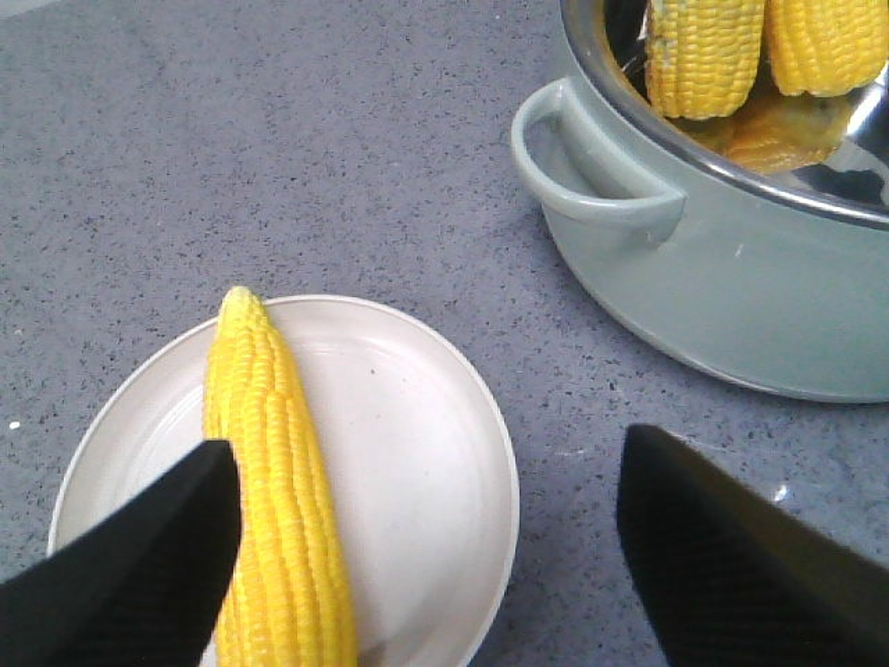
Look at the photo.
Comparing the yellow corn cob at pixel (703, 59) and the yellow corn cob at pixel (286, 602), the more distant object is the yellow corn cob at pixel (703, 59).
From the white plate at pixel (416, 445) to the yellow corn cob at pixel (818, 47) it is 250 mm.
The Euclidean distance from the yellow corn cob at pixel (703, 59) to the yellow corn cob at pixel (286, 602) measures 277 mm.
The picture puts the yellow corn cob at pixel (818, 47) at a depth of 305 mm.
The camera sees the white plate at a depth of 311 mm.
